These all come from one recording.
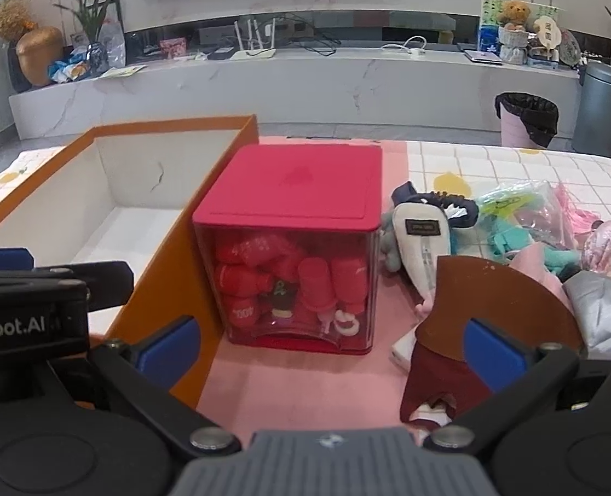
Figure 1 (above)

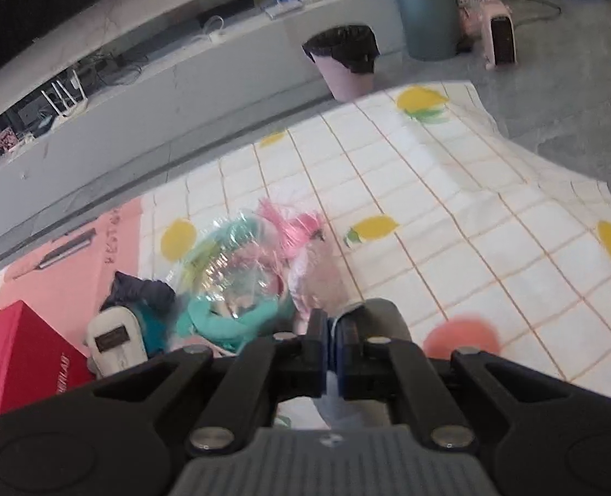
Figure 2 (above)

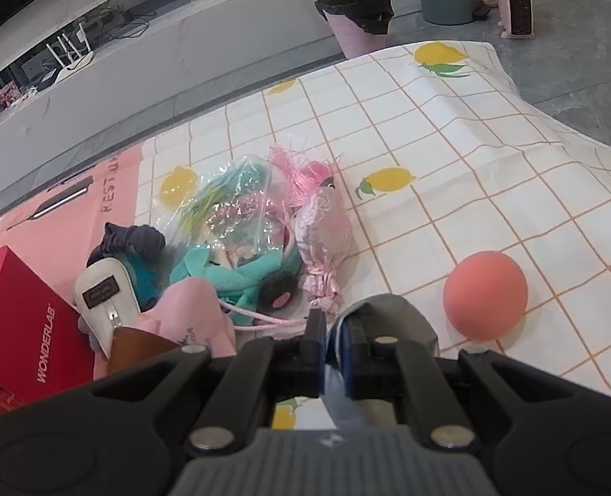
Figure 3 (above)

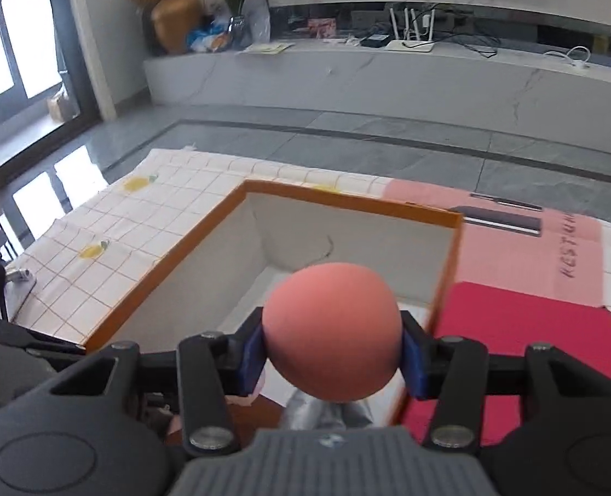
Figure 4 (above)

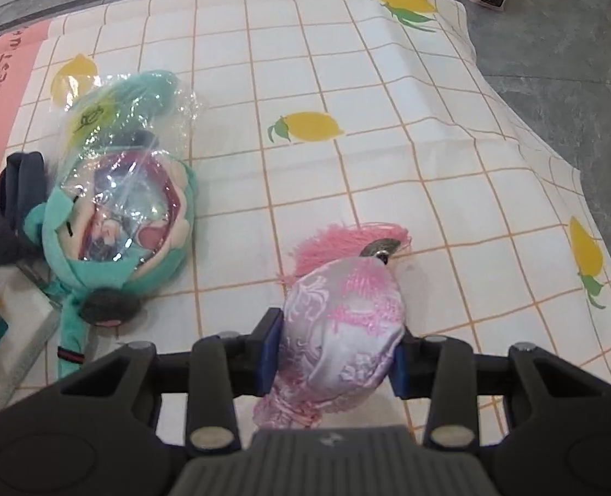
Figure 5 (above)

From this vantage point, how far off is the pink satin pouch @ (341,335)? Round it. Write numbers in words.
Eleven centimetres

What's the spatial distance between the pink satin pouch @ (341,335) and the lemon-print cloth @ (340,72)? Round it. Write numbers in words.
Twenty-five centimetres

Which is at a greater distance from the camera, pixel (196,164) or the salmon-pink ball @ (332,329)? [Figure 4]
Pixel (196,164)

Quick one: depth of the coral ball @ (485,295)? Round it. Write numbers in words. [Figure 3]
Twenty-one centimetres

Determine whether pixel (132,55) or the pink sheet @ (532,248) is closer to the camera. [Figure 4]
The pink sheet @ (532,248)

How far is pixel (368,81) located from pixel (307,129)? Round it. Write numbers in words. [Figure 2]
Ninety-one centimetres

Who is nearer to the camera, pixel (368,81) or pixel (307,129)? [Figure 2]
Pixel (307,129)

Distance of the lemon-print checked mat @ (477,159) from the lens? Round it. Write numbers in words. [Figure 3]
Thirty centimetres

